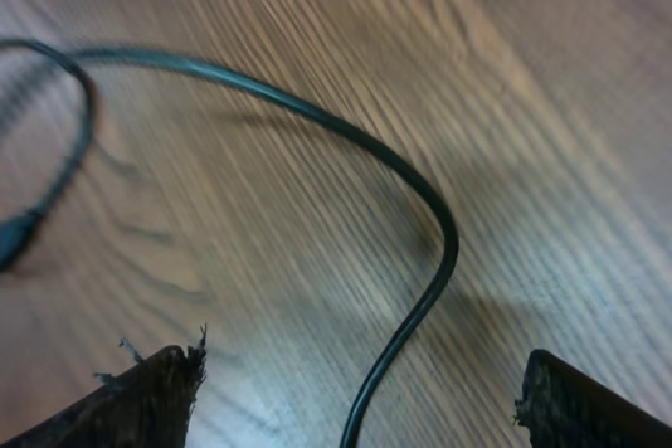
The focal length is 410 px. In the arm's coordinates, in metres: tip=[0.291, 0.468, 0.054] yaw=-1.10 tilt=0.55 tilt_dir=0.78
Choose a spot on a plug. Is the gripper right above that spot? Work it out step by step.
Plug: pixel (1, 240)
Where the gripper would land: (394, 324)
Offset right in the image ≈ -0.197 m
Offset up in the image ≈ 0.032 m
Image right, in the arm's axes = (cos(yaw), sin(yaw)) = (cos(-1.10), sin(-1.10)) = (0.454, -0.891)
Image up, in the arm's axes = (-sin(yaw), cos(yaw)) = (0.891, 0.454)
Move = offset right * image right + offset up * image up = -0.197 * (0.454, -0.891) + 0.032 * (0.891, 0.454) = (-0.061, 0.190) m
Target = tip + move = (0.291, 0.468) + (-0.061, 0.190) = (0.230, 0.658) m
Length of the move = sqrt((-0.061)^2 + 0.190^2) = 0.200 m
Lined up (within 0.02 m)? 0.200 >= 0.02, so no
